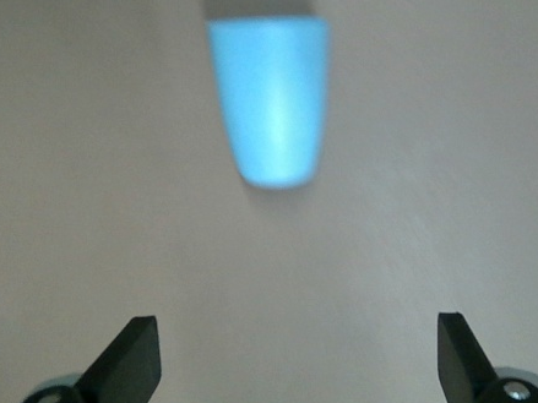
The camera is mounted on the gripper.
[request] Would you mind estimating how wide the light-blue cup is? (in centimeters)
[reply] Roughly 7.1 cm
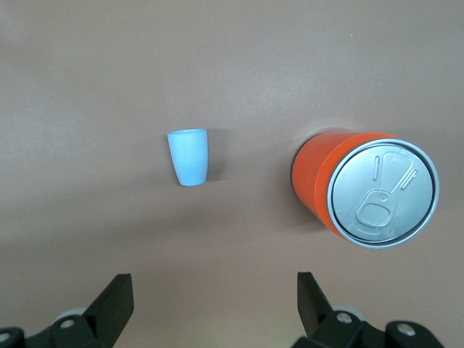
[request] Would you mind estimating how wide the grey pull-tab lid is? (in centimeters)
[reply] Roughly 16.6 cm
